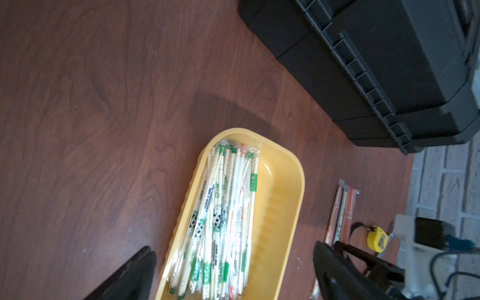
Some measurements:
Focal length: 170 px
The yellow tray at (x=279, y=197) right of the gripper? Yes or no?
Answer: Yes
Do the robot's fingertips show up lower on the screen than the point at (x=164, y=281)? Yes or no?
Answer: No
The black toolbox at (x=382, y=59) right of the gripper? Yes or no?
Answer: Yes
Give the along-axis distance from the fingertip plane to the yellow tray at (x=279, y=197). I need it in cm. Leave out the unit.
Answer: 15.4
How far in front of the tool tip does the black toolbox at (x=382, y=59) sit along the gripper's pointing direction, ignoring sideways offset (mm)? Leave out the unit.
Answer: 176
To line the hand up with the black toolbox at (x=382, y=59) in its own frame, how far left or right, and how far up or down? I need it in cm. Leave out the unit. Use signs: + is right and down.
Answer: (18.4, -8.9)
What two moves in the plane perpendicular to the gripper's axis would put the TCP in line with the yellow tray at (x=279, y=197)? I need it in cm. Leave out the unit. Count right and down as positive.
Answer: (6.9, 10.1)
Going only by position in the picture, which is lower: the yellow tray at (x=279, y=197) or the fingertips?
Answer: The fingertips
